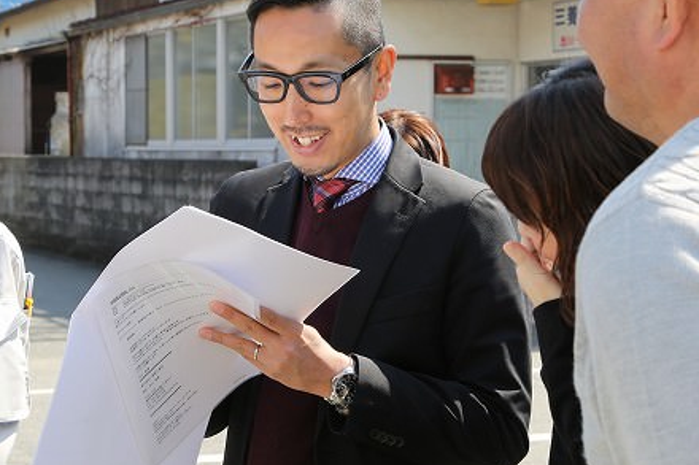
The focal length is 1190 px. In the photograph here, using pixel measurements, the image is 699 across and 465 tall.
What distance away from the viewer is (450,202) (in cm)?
254

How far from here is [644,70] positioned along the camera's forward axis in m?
1.40

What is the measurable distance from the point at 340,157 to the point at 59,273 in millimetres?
14627

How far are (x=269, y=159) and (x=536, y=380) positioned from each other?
582 cm

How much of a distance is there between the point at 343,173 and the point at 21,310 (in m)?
0.95

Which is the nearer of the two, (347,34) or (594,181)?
(594,181)

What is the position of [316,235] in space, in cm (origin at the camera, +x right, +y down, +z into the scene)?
(-7, 1, 263)

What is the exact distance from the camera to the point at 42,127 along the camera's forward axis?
22.2 metres

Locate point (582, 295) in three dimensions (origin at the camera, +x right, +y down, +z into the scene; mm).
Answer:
(241, 66, 1241)

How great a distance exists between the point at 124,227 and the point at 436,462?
14965mm

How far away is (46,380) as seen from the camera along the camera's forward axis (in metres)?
9.40

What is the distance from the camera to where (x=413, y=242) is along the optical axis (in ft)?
8.15

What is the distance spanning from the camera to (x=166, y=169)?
15.6 m

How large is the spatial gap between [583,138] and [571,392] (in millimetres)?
459

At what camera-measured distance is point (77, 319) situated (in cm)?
230

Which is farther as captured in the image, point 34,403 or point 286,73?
point 34,403

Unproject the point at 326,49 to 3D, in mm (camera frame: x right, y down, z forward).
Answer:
(-50, -395, 2567)

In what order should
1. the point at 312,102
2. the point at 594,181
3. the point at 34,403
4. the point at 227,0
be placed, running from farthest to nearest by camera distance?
the point at 227,0, the point at 34,403, the point at 312,102, the point at 594,181

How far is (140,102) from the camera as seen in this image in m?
18.3

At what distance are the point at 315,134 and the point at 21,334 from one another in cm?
94

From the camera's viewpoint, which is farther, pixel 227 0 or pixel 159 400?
pixel 227 0

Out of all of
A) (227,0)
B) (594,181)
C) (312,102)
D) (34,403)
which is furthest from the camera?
(227,0)

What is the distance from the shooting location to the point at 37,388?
908 centimetres
